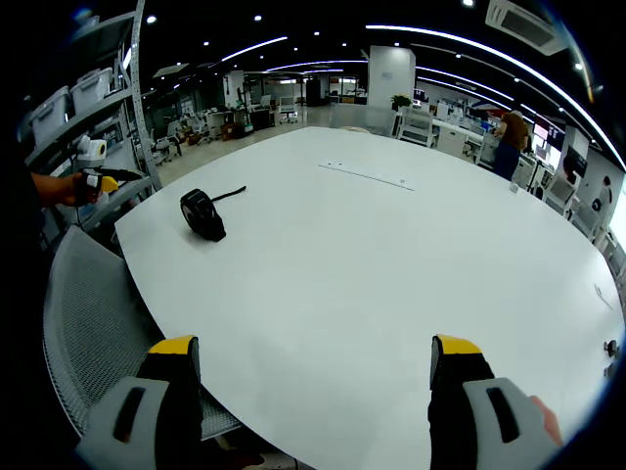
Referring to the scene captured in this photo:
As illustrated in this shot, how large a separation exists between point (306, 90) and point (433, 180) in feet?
21.138

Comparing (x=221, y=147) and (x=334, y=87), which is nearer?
(x=221, y=147)

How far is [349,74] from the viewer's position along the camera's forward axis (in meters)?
4.609

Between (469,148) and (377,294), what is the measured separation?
11.288ft

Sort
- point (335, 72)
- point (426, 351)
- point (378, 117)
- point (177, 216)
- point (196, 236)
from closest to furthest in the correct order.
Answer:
point (426, 351)
point (196, 236)
point (177, 216)
point (378, 117)
point (335, 72)

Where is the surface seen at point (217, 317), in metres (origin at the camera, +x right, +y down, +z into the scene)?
(-0.130, 0.100, 0.239)

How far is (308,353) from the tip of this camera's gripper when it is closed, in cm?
10.6

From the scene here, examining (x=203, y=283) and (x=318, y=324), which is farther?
(x=203, y=283)

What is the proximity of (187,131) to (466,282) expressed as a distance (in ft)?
19.597

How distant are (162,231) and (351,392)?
478mm

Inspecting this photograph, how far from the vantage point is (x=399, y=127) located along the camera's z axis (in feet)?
7.994

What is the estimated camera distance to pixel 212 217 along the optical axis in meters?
0.339

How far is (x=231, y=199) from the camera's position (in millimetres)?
469

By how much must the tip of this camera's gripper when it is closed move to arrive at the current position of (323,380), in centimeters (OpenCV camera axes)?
(0.3, 8.5, 6.0)

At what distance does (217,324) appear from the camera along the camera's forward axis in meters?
0.232

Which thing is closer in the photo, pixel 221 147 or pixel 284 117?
pixel 221 147

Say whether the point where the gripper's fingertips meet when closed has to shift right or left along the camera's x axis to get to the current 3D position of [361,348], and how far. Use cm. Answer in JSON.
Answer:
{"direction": "right", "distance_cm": 4.8}

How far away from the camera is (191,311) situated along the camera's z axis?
0.242 m

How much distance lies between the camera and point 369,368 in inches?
7.58

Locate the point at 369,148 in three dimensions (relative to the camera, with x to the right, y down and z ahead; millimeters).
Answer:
(221, -390, 783)

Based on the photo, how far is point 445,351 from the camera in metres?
0.079

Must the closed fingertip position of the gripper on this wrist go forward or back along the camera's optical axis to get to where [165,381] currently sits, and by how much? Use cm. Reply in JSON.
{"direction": "back", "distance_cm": 6.6}

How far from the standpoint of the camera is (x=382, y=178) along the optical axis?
54.4cm

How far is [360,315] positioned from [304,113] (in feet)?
19.829

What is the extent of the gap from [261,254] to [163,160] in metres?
4.899

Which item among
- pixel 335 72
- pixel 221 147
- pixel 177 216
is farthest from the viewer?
pixel 335 72

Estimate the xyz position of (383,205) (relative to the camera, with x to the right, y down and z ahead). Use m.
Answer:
(0.150, -0.081, 0.437)
